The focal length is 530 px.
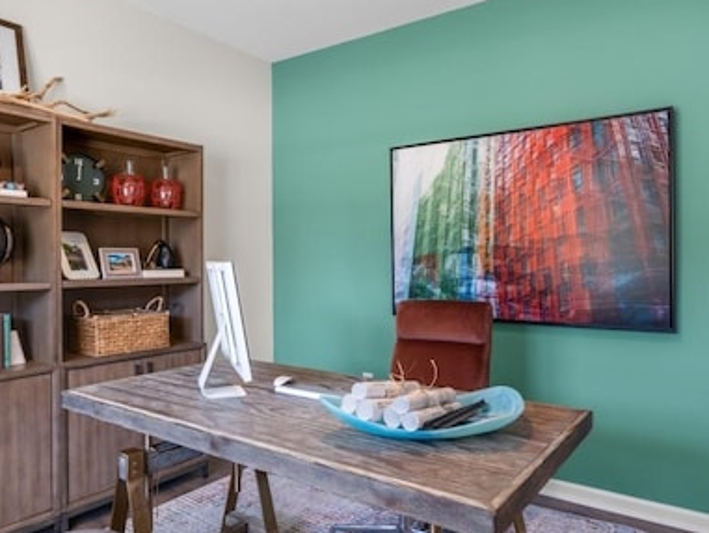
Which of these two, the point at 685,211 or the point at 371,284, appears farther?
the point at 371,284

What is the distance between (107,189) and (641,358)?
2.78m

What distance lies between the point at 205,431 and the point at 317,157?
2.49 metres

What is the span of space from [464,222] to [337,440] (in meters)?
1.84

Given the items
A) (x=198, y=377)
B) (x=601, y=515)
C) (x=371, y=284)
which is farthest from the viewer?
(x=371, y=284)

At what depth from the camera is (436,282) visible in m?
3.00

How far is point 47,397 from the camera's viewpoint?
2.34 meters

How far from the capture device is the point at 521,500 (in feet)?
3.40

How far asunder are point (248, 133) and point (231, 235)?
72cm

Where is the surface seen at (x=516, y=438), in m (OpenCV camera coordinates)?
(0.40, 0.42, 1.31)

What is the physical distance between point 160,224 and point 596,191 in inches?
92.9

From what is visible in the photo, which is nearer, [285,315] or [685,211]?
[685,211]

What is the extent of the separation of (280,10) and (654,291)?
96.5 inches

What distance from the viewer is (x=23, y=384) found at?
227 cm

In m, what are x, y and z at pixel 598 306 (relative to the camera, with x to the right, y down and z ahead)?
(1.15, 0.19, 2.49)

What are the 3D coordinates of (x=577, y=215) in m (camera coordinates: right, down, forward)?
(1.07, -0.25, 2.53)

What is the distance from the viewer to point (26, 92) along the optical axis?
7.91ft

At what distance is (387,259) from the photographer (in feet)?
10.6

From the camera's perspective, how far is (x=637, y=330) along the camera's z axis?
7.92 feet

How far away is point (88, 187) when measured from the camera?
8.75 ft

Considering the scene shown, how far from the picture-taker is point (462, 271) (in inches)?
114

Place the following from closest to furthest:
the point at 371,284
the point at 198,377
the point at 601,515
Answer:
the point at 198,377 → the point at 601,515 → the point at 371,284

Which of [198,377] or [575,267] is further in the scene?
[575,267]
